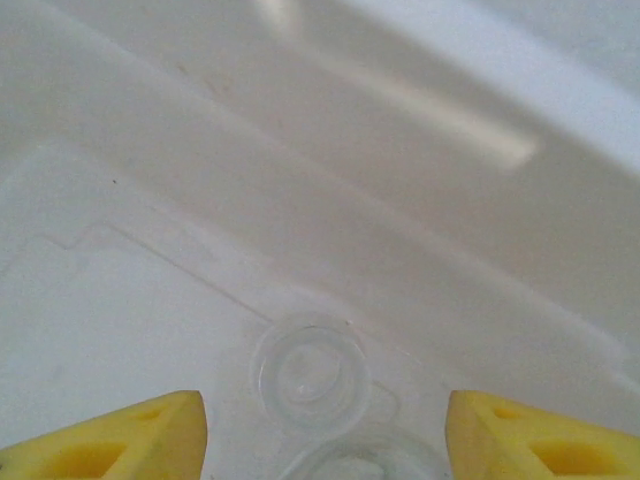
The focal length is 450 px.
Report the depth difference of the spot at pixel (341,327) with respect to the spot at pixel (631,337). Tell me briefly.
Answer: The spot at pixel (341,327) sits 118mm further back.
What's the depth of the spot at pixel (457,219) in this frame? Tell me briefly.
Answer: Looks like 94mm.
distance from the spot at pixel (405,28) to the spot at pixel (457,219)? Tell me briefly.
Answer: It comes to 44mm.
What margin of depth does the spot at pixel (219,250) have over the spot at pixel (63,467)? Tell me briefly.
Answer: Something like 152mm.
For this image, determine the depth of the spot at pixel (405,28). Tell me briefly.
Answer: Roughly 63mm.
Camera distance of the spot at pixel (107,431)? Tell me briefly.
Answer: 72mm or so.
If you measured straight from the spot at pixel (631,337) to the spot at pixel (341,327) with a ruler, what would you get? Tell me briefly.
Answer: Roughly 134mm in a straight line.
